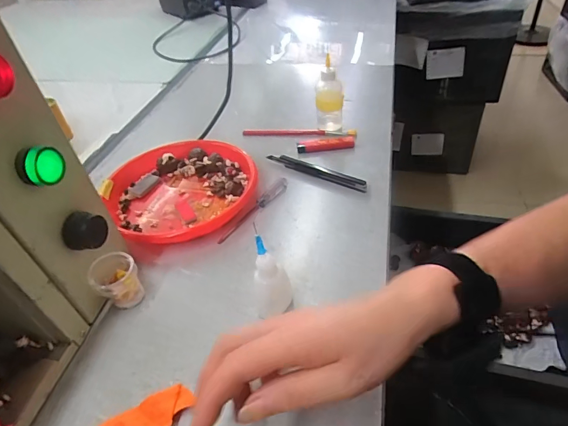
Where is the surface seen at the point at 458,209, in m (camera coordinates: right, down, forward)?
(0.811, -0.016, 1.715)

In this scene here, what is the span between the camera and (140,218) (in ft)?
1.518

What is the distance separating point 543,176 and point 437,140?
0.534 metres

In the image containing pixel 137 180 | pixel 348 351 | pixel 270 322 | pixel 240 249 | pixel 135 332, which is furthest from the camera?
pixel 137 180

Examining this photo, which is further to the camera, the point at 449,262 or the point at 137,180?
the point at 137,180

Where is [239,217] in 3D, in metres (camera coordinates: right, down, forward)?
(-0.049, 0.005, 0.442)

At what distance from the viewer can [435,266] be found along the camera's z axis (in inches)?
10.39

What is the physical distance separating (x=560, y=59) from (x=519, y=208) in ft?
3.758

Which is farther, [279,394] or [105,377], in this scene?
[105,377]

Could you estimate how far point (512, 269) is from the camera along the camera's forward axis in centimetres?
26.7

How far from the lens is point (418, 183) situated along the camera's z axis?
5.619ft

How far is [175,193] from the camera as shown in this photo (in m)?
0.489

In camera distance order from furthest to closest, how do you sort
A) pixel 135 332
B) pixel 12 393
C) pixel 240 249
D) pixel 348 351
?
pixel 240 249 > pixel 135 332 > pixel 12 393 > pixel 348 351

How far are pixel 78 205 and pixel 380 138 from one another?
399 mm

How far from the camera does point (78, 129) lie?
2.513ft

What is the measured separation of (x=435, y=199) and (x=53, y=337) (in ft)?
5.406

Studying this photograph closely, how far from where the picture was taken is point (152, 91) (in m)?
0.764

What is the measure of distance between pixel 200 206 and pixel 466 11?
4.756 ft

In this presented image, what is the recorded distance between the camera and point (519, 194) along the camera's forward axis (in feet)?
5.396

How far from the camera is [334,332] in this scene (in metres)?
0.226

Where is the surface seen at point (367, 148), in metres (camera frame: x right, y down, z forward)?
(0.119, -0.091, 0.537)

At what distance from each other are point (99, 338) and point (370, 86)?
596 mm

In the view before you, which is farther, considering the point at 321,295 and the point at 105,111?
the point at 105,111
